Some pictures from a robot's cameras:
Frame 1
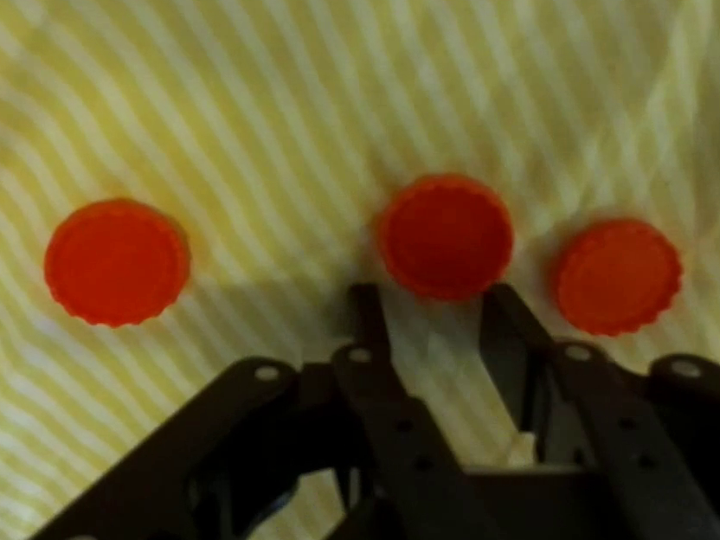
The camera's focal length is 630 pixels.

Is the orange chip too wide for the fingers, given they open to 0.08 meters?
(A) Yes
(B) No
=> (B) No
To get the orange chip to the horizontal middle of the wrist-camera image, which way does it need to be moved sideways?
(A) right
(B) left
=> (A) right
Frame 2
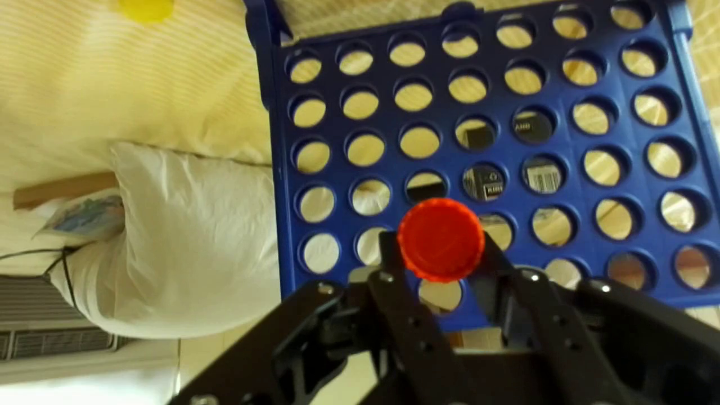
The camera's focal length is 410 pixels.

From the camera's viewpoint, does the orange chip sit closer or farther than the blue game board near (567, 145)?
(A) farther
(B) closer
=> (B) closer
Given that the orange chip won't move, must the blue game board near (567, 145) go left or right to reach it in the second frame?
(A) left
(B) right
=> (A) left
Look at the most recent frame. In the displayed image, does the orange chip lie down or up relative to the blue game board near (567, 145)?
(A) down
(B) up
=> (A) down
